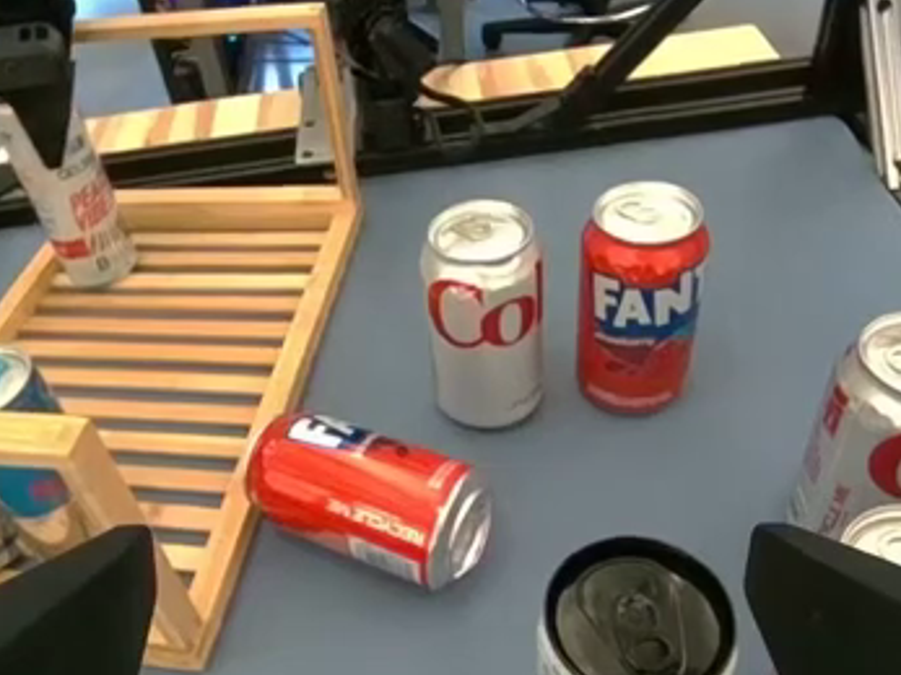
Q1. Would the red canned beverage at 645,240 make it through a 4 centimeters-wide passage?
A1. no

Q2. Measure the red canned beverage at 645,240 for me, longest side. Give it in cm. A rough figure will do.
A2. 13 centimeters

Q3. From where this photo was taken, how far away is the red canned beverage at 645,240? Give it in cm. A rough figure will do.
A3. 42 centimeters

